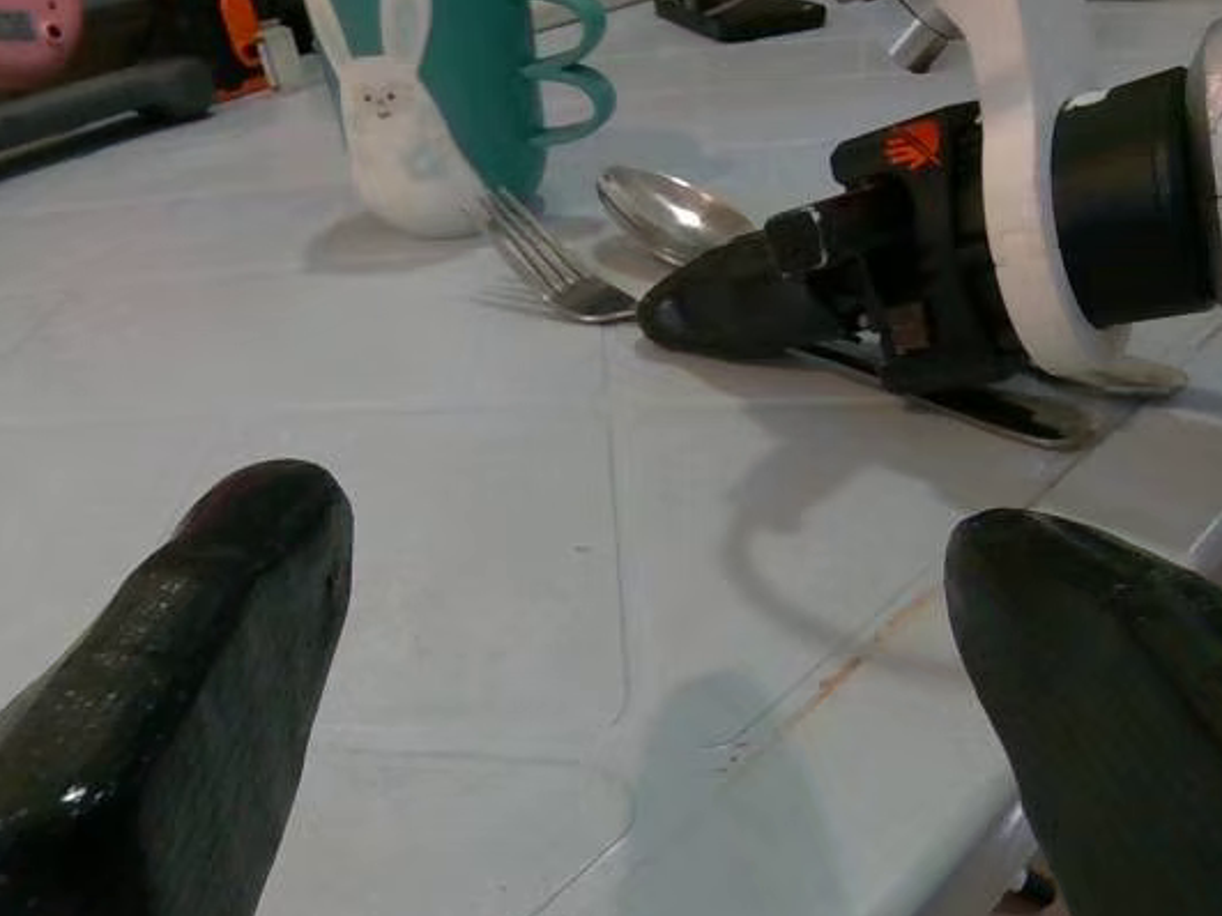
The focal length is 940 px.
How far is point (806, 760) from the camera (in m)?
0.154
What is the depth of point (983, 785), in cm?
14.6
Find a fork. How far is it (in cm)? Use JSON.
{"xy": [587, 298], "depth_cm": 30.2}
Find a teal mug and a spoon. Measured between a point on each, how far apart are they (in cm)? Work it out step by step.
Teal mug: at (484, 72), depth ~ 32.7 cm
Spoon: at (680, 222), depth ~ 31.0 cm
Offset in the image plane ~ 8.8 cm
Depth offset = 32.7 - 31.0 = 1.7 cm
Straight-line distance = sqrt(offset in the image plane**2 + depth offset**2) = sqrt(8.8**2 + 1.7**2) = 9.0 cm
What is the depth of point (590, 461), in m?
0.232
